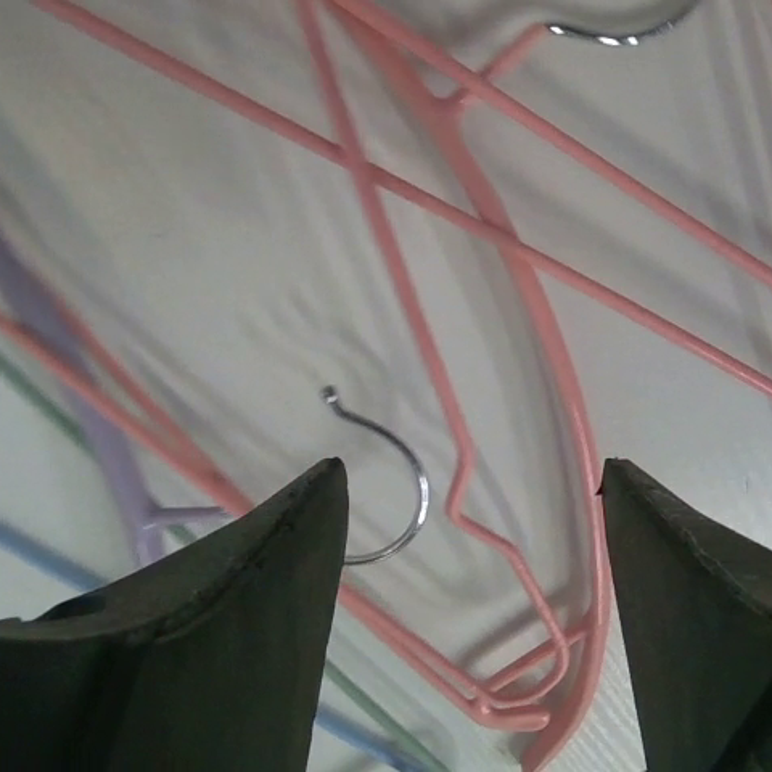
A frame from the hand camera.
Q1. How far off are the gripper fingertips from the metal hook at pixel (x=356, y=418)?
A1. About 3 inches straight-line.

